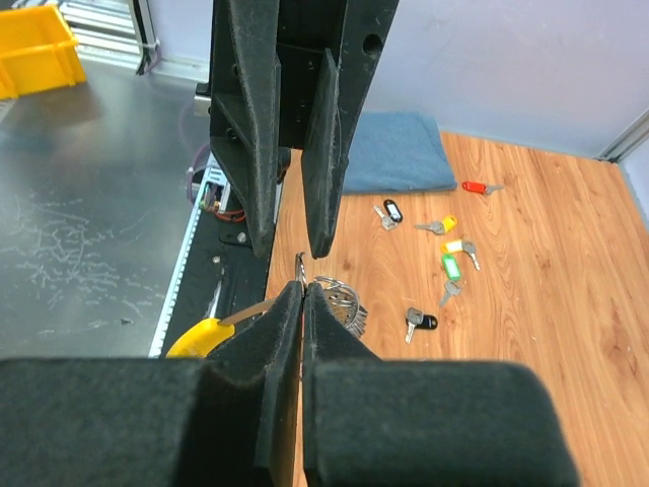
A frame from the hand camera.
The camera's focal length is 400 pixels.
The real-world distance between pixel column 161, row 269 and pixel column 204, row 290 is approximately 69 mm.
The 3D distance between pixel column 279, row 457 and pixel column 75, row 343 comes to 515 mm.
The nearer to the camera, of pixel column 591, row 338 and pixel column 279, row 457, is pixel column 279, row 457.
